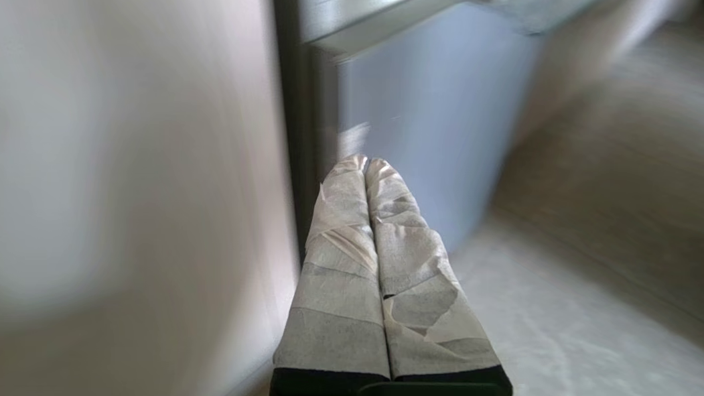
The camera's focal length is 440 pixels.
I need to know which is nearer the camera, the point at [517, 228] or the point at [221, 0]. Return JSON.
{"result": "point at [221, 0]"}
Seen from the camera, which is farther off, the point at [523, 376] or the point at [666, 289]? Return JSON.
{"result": "point at [666, 289]"}
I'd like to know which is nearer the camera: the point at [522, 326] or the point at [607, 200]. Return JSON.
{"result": "point at [522, 326]"}
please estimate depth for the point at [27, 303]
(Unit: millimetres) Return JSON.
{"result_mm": 413}
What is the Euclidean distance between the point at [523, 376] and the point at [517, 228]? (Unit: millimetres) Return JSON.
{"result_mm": 455}
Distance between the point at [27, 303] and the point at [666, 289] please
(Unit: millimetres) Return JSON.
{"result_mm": 1408}
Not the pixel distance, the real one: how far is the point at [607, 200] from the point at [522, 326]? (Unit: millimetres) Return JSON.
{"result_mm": 588}
